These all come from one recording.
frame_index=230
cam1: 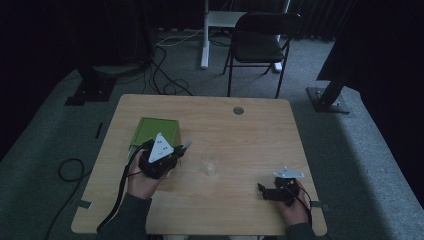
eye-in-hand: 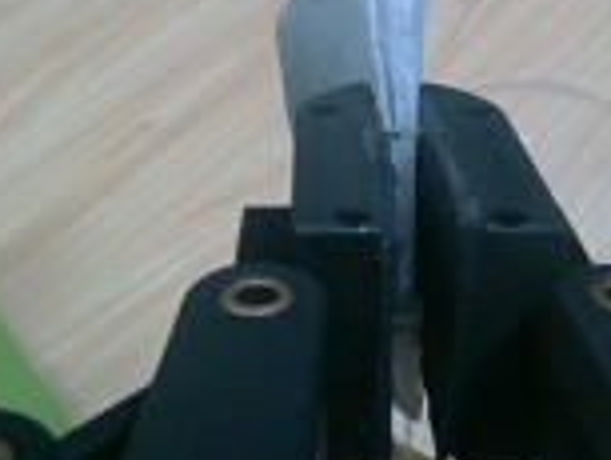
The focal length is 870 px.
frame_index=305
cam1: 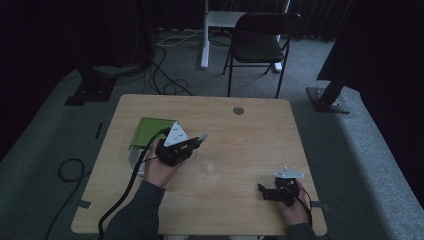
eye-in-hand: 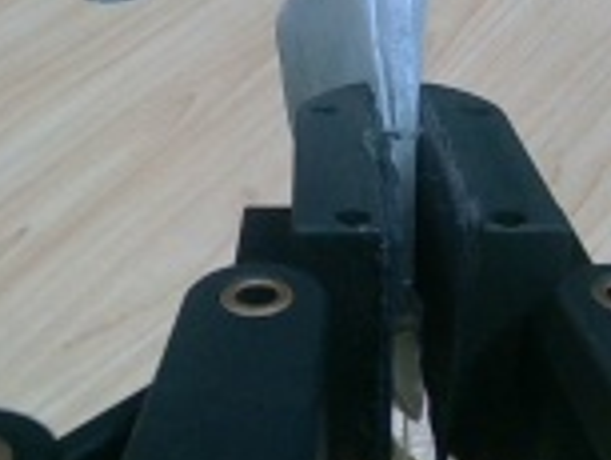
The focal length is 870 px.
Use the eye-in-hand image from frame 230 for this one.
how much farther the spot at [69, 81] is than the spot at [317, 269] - 34.4 centimeters
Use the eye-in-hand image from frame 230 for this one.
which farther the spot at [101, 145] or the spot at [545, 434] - the spot at [101, 145]
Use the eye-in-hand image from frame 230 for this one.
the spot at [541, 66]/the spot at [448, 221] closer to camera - the spot at [448, 221]
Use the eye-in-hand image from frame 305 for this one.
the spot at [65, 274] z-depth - 34.8 centimeters
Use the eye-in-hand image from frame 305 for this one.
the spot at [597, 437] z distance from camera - 6.6 centimeters
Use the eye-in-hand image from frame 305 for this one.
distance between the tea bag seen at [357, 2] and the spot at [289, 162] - 26.2 centimeters
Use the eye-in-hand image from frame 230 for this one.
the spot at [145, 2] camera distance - 45.3 centimeters
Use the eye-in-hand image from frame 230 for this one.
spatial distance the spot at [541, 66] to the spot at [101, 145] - 20.4 centimeters
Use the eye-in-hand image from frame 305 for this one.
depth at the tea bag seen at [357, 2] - 11.4 centimeters
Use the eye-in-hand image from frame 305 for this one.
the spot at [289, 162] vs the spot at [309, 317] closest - the spot at [309, 317]
